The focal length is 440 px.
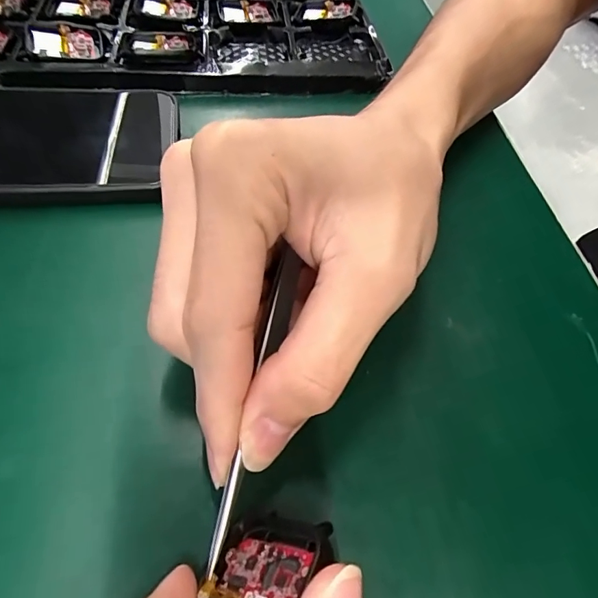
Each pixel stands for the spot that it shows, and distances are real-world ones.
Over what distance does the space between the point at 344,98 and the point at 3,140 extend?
0.629 feet

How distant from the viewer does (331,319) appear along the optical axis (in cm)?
12.3

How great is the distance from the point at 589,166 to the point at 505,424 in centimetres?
153.5

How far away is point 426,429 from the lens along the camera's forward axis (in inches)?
6.45

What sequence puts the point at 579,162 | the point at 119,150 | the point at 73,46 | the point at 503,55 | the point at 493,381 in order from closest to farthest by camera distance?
the point at 493,381 → the point at 119,150 → the point at 503,55 → the point at 73,46 → the point at 579,162

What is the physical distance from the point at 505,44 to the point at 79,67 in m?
0.240

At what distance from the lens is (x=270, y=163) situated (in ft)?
0.376

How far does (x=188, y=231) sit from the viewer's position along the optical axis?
12.7 centimetres

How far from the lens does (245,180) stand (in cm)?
11.2

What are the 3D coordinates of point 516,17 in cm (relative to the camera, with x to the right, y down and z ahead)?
(12.0, -15.5, 23.0)

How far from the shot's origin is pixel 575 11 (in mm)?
285

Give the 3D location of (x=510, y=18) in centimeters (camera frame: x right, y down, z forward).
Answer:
(11.5, -15.3, 22.7)

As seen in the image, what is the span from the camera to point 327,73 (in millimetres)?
255

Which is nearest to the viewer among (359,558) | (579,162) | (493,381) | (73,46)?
(359,558)

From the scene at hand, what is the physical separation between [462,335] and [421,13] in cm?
42.3

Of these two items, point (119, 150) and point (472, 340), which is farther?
point (119, 150)

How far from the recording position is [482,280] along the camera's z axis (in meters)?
0.197

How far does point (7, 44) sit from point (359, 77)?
0.220 metres

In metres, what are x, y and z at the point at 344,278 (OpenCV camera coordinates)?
(0.013, -0.006, 0.125)

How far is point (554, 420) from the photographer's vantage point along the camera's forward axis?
168 millimetres

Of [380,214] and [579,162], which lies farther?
[579,162]

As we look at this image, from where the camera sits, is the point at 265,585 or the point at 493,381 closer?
the point at 265,585
